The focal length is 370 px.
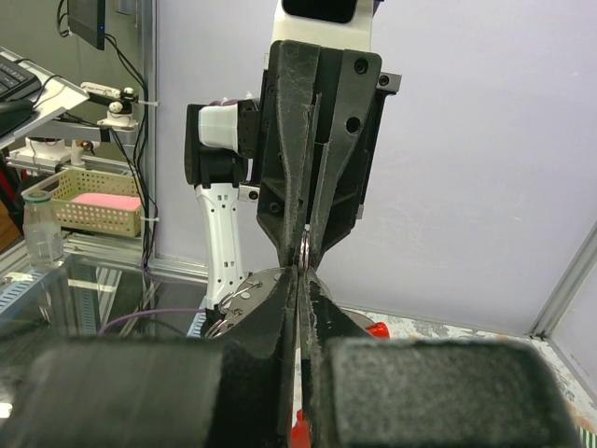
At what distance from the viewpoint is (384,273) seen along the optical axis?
0.903 meters

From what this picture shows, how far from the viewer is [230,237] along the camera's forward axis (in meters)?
0.570

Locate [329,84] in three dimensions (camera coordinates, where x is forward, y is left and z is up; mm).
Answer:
(192, -15, 76)

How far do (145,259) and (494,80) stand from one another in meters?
0.844

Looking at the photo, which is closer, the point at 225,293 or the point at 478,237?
the point at 225,293

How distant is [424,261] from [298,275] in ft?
2.655

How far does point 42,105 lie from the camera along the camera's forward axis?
566 mm

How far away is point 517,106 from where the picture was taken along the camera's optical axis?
0.718 metres

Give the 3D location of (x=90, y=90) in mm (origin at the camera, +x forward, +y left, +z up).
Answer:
(1743, 1022, 667)

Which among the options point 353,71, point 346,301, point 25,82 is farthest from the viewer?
point 346,301

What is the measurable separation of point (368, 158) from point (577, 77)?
722 millimetres

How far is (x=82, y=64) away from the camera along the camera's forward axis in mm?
2141

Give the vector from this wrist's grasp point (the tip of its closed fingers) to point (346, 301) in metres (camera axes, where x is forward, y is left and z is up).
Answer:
(0.783, -0.115, -0.169)

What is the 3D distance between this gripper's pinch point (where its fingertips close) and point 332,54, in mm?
120

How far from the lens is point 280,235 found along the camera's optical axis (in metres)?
0.192

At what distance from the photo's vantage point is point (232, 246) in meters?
0.569

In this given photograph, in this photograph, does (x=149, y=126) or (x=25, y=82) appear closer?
(x=25, y=82)

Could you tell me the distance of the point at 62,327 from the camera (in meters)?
0.685

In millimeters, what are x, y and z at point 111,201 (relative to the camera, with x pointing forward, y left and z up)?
(997, 523, 74)

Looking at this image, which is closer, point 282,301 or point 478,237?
point 282,301

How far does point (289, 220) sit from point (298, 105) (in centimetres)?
6.6

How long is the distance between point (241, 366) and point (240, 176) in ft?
1.822

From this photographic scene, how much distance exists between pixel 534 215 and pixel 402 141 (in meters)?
0.353

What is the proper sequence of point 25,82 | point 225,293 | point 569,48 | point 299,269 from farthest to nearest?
1. point 569,48
2. point 25,82
3. point 225,293
4. point 299,269

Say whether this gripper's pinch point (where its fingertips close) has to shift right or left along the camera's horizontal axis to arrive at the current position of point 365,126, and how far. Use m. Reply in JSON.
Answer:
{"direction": "right", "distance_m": 0.037}

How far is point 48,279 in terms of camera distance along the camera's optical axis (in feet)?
2.531

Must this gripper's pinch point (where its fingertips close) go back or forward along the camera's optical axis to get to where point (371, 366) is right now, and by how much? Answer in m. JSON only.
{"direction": "back", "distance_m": 0.117}
